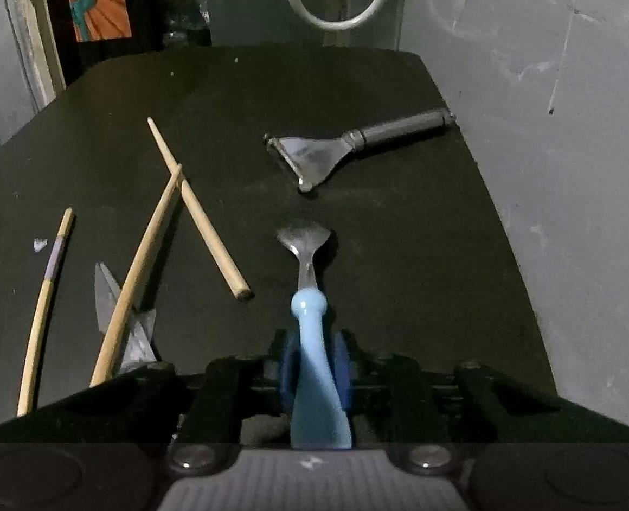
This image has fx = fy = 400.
In terms of distance from the camera, does the desk at (416, 273) exceed point (310, 78)?
(A) Yes
(B) No
B
Say the depth of point (599, 159).
(A) 64 mm
(B) 145 mm
(C) 97 mm
B
Give me the range from the camera to point (32, 236).
(A) 79 mm
(B) 136 mm
(C) 232 mm
C
